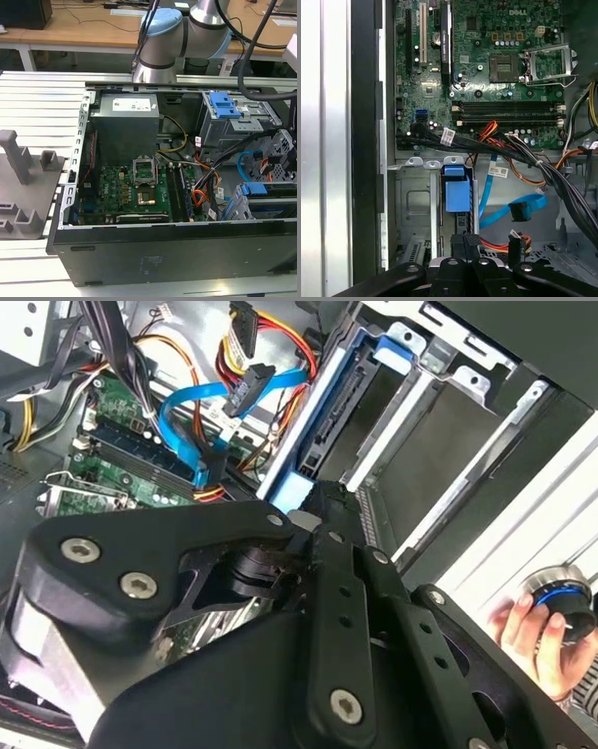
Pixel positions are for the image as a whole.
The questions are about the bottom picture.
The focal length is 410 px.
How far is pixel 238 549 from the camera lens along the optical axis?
0.104 meters

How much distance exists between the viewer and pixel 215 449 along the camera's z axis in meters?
0.297

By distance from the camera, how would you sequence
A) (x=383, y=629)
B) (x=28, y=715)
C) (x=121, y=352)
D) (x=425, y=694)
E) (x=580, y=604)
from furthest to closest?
(x=580, y=604) > (x=28, y=715) > (x=121, y=352) > (x=383, y=629) > (x=425, y=694)

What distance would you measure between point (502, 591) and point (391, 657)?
408 millimetres

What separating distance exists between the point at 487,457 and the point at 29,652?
184mm

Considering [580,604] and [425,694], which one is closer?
[425,694]

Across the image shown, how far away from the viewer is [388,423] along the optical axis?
0.635 ft

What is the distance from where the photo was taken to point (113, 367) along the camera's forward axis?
0.243 meters

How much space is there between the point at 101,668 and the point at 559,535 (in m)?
0.447

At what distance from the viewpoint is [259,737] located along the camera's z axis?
0.194 ft

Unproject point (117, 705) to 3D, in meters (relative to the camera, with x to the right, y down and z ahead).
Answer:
(-0.025, 0.025, 0.055)

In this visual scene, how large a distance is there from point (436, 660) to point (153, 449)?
0.309m

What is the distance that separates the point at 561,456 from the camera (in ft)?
1.182

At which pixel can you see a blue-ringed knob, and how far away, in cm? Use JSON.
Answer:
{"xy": [561, 596], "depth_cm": 39.9}

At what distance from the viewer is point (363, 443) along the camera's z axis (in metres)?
0.201

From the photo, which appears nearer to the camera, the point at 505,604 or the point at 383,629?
the point at 383,629

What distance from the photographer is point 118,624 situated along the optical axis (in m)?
0.064

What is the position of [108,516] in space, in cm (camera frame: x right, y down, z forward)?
(-3.8, -0.2, 8.1)
